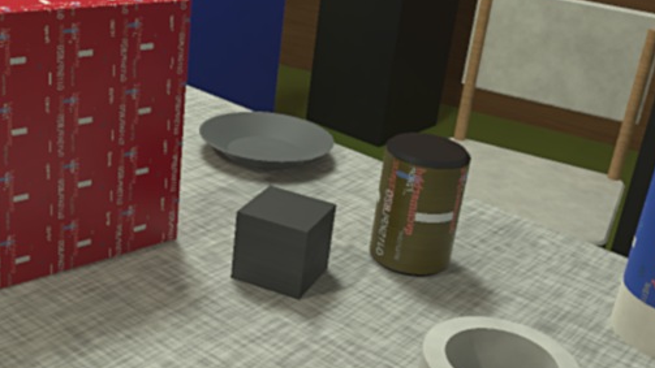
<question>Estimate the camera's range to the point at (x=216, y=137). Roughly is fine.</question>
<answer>Around 98 cm</answer>
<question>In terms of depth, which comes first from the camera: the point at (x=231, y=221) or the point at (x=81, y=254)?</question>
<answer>The point at (x=81, y=254)</answer>
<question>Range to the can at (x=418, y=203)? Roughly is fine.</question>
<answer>Around 74 cm</answer>
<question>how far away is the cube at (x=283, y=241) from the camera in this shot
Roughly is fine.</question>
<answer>Around 69 cm</answer>
